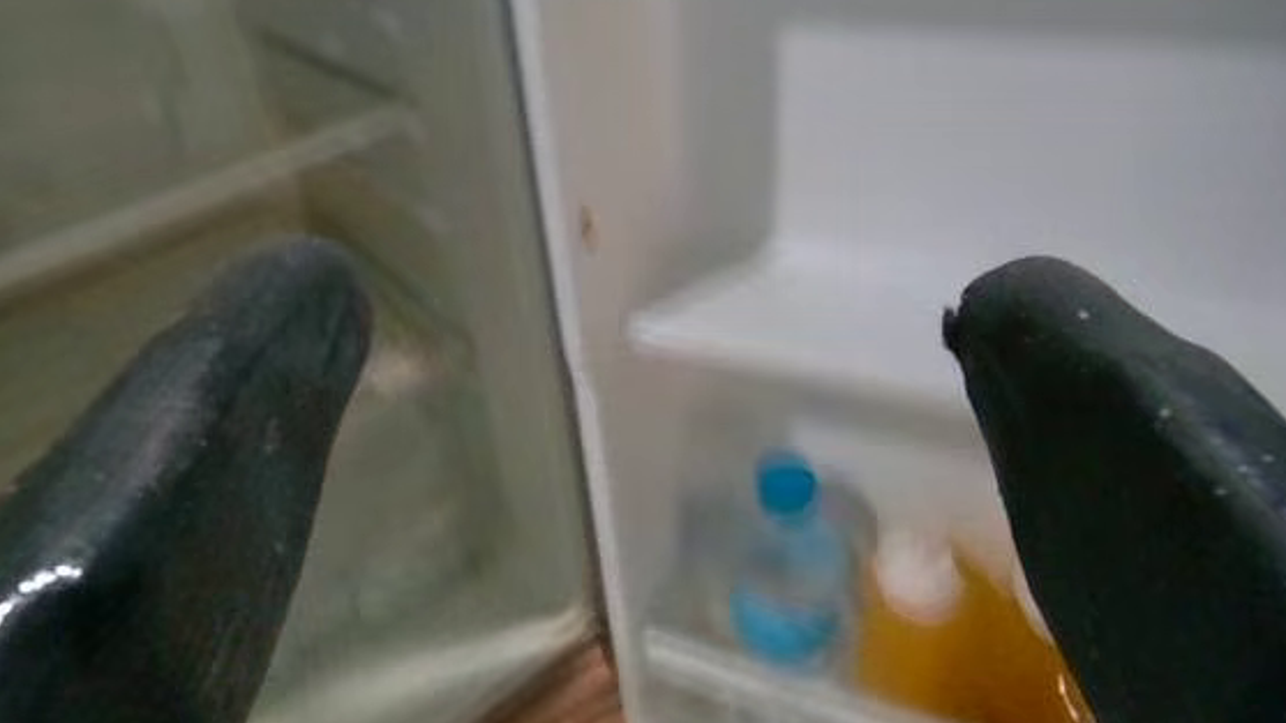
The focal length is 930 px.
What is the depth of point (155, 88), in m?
0.682
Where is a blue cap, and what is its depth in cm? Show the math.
Pixel: (783, 479)
Endpoints: (788, 453), (788, 516)
Span in the image = 516 - 453 = 63 px
Physical span ≈ 3.0 cm
Depth = focal length · physical span / span in the image = 930 · 3.0 / 63 = 44.3 cm
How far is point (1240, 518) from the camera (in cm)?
6.0
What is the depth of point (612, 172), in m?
0.359
